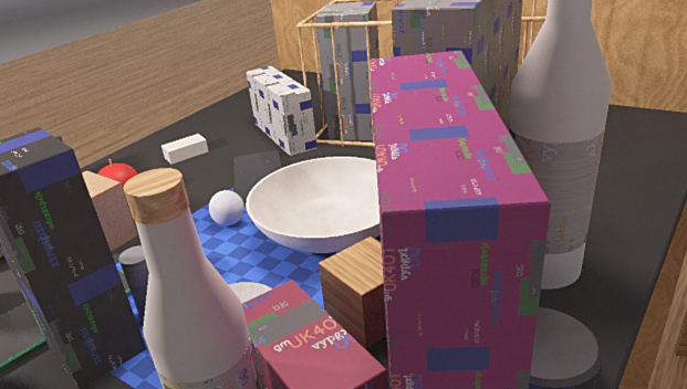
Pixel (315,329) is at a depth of 0.403 meters.
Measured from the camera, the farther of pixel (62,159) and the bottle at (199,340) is pixel (62,159).
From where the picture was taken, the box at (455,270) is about 0.218 meters away.
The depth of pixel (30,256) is 0.405 meters.
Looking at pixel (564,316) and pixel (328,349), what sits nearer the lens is pixel (328,349).
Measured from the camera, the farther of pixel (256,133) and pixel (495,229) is pixel (256,133).
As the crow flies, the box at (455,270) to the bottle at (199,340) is 0.160 meters.
